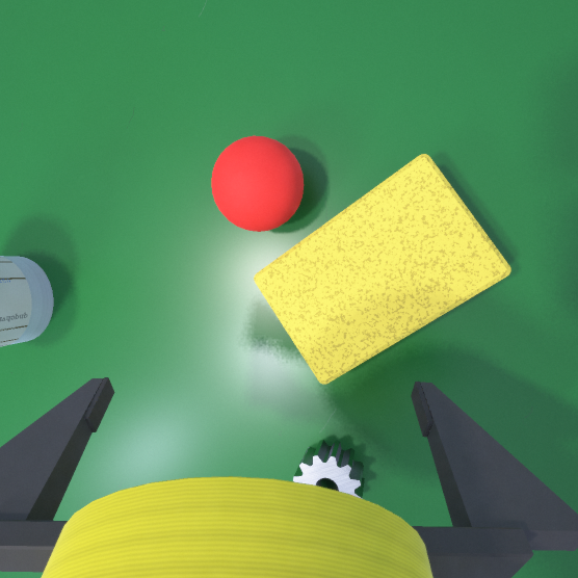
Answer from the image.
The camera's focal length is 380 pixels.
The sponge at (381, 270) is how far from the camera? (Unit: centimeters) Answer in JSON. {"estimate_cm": 15.9}
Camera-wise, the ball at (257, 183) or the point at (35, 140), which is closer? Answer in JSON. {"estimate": "ball at (257, 183)"}
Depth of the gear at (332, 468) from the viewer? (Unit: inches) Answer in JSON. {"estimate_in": 7.1}
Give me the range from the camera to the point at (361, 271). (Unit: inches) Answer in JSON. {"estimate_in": 6.3}
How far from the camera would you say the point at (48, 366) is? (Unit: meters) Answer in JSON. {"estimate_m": 0.243}
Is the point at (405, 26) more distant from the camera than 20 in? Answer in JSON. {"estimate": false}
